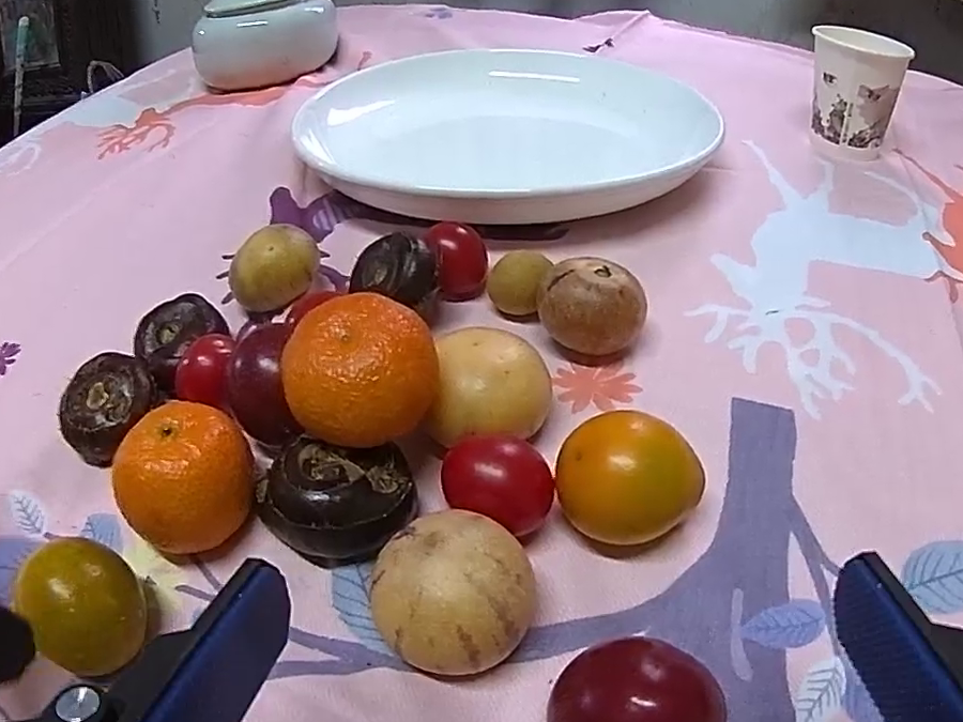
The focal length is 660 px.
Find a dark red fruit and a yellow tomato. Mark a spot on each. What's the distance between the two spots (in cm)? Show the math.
Dark red fruit: at (635, 711), depth ≈ 12.1 cm
Yellow tomato: at (628, 475), depth ≈ 17.3 cm
Gap in the image plane ≈ 4.2 cm
Depth gap = 17.3 - 12.1 = 5.2 cm
Distance = √(gap in the image plane² + depth gap²) = √(4.2² + 5.2²) = 6.7 cm
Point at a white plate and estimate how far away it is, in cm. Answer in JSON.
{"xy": [504, 137], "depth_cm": 39.2}
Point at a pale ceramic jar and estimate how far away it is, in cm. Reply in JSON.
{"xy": [265, 30], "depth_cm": 45.7}
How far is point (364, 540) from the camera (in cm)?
17.1
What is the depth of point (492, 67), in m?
0.452
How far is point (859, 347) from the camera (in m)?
0.254
